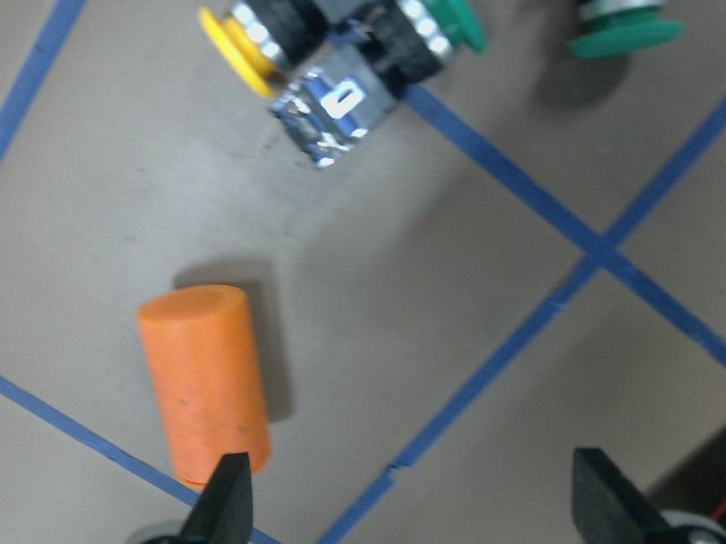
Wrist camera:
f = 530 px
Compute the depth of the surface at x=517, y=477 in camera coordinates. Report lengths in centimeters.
28.2 cm or so.
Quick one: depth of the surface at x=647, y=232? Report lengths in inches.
I'd estimate 9.5 in.
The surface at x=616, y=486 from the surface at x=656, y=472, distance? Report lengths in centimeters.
19.4 cm
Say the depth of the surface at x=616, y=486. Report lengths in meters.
Around 0.122 m.
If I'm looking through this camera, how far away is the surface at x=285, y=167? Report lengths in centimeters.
Estimated at 23.3 cm.
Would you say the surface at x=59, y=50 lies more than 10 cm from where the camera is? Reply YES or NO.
YES
